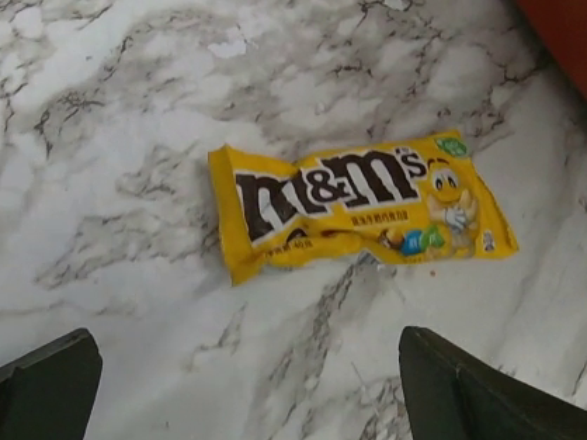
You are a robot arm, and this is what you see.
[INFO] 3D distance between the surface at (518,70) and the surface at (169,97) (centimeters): 18
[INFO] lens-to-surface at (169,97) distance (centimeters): 21
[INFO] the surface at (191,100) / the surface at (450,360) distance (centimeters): 14
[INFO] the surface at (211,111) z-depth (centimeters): 21
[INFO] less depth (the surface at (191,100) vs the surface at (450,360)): surface at (450,360)
